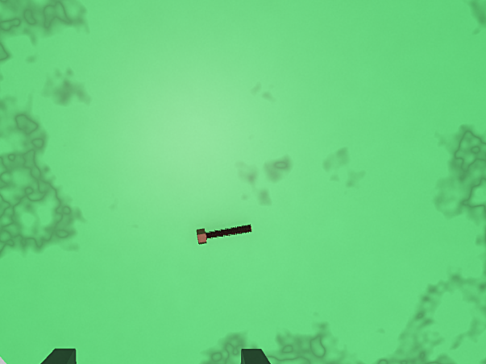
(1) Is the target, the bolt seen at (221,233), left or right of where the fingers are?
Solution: right
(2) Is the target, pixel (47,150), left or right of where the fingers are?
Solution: left
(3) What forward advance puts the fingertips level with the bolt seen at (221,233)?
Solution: 5.6 centimeters
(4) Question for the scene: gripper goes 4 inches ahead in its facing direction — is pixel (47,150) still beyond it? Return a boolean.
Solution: false
